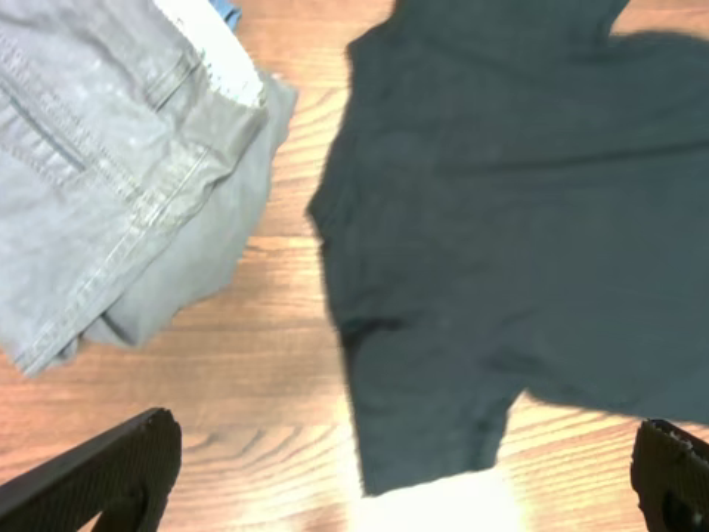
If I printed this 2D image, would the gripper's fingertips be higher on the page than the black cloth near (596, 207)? no
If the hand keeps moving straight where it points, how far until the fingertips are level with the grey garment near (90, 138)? about 21.5 cm
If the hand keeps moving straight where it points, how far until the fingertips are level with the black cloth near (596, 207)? about 35.1 cm
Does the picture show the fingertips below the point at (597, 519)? no
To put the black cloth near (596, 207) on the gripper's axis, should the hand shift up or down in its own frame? down
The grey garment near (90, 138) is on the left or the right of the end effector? left
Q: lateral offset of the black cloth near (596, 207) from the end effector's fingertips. right 17.2 cm
